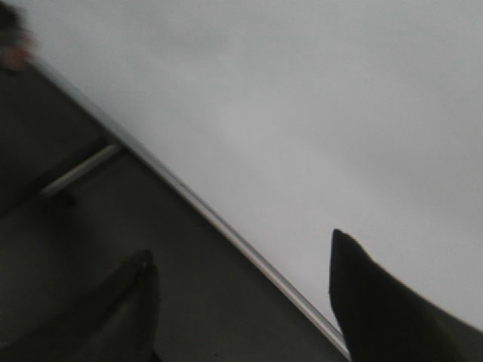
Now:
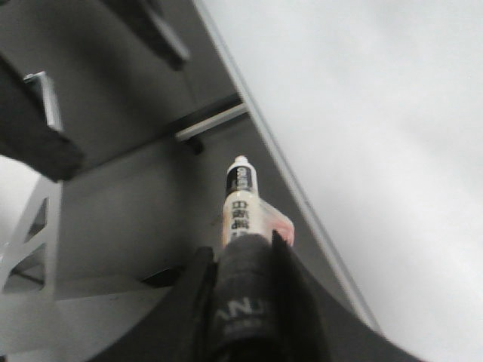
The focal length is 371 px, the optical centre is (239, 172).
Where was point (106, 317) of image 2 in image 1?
out of view
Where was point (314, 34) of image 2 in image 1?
[147, 50]
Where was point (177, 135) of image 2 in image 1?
[44, 193]
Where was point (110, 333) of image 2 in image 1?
out of view
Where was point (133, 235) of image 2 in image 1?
[17, 309]
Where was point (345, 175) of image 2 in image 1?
[198, 147]
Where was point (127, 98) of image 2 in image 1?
out of view
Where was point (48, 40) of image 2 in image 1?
out of view
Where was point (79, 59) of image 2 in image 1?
out of view
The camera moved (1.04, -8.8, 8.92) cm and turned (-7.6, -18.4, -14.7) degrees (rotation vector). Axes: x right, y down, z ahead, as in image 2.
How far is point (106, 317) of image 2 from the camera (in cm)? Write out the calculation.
Same point in image 1: out of view, so can't triangulate
Depth ≈ 61.7 cm
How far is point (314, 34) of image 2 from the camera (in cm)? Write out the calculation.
Same point in image 1: (147, 50)
Lens distortion: small
Corrected for the turn = (147, 50) rotated by (7.6, 18.4, 14.7) degrees = (307, -10)
Parallax in y = -10 - 34 = -44 px
Pixels from centre = -10 - 172 = -182 px
Depth = (focal length · move down - pixels from centre · move ahead) / parallax = (371 · (-8.8) - (-182) · 8.92) / (-44) = (-3264.8 - (-1623.44)) / (-44) = -1641.36 / (-44) = 37.3 cm
